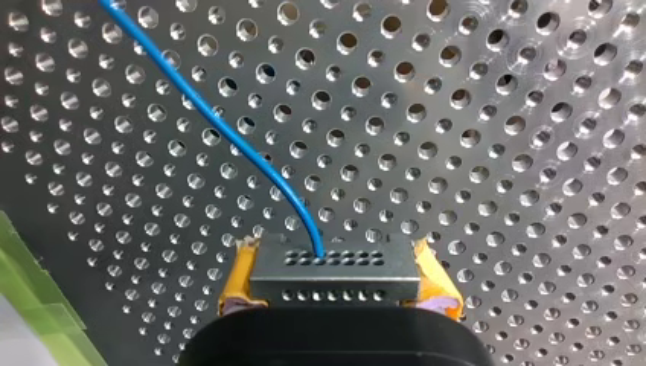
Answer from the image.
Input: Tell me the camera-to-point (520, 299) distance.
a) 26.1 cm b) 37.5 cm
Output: a) 26.1 cm
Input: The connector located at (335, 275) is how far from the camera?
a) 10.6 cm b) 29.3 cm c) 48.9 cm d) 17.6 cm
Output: a) 10.6 cm
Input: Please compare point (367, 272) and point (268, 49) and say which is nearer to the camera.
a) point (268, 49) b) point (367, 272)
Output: b) point (367, 272)
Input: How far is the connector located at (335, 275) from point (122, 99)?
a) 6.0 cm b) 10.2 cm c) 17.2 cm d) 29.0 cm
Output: c) 17.2 cm
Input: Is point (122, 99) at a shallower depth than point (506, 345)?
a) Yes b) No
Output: a) Yes
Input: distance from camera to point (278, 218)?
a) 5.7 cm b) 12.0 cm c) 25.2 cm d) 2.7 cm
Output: c) 25.2 cm
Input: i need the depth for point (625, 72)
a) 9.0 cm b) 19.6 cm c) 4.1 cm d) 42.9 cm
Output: b) 19.6 cm
